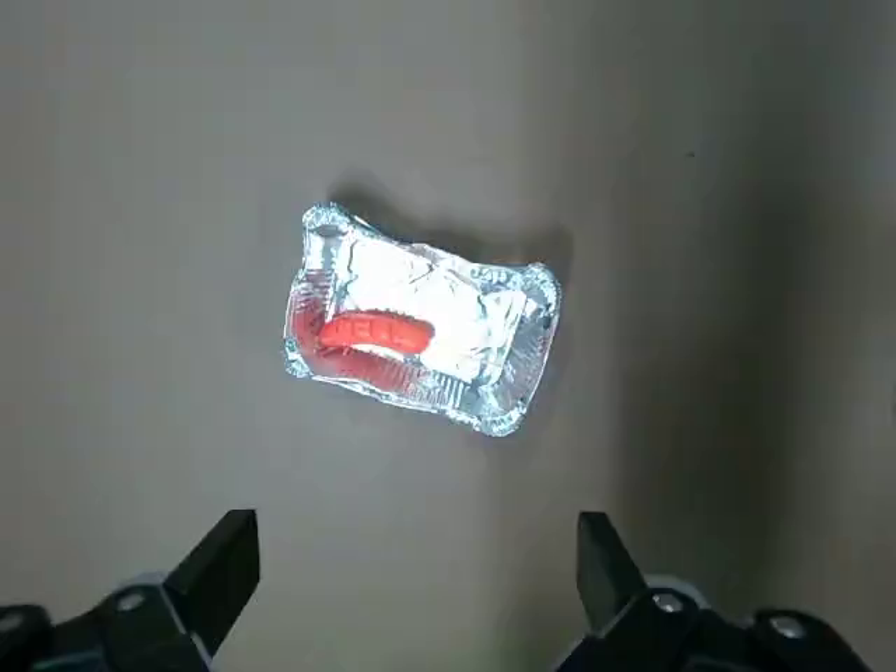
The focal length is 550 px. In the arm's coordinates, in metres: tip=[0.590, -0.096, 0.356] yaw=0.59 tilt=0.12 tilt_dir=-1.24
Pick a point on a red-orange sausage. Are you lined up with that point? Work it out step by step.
Red-orange sausage: pixel (368, 333)
Going straight down, the gripper lands at: (458, 309)
Offset right in the image: about -0.081 m
Offset up in the image: about -0.023 m
Image right, in the arm's axes = (cos(yaw), sin(yaw)) = (cos(0.59), sin(0.59)) = (0.831, 0.556)
Image up, in the arm's axes = (-sin(yaw), cos(yaw)) = (-0.556, 0.831)
Move = offset right * image right + offset up * image up = -0.081 * (0.831, 0.556) + (-0.023) * (-0.556, 0.831) = (-0.055, -0.064) m
New position = tip + move = (0.590, -0.096) + (-0.055, -0.064) = (0.535, -0.160) m
Length of the move = sqrt((-0.055)^2 + (-0.064)^2) = 0.084 m
Lined up (within 0.02 m)? 0.084 >= 0.02, so no
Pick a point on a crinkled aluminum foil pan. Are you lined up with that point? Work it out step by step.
Crinkled aluminum foil pan: pixel (475, 303)
Going straight down, the gripper lands at: (458, 309)
Offset right in the image: about 0.015 m
Offset up in the image: about 0.008 m
Image right, in the arm's axes = (cos(yaw), sin(yaw)) = (cos(0.59), sin(0.59)) = (0.831, 0.556)
Image up, in the arm's axes = (-sin(yaw), cos(yaw)) = (-0.556, 0.831)
Move = offset right * image right + offset up * image up = 0.015 * (0.831, 0.556) + 0.008 * (-0.556, 0.831) = (0.008, 0.015) m
New position = tip + move = (0.590, -0.096) + (0.008, 0.015) = (0.598, -0.081) m
Length of the move = sqrt(0.008^2 + 0.015^2) = 0.017 m
Lined up (within 0.02 m)? 0.017 < 0.02, so yes
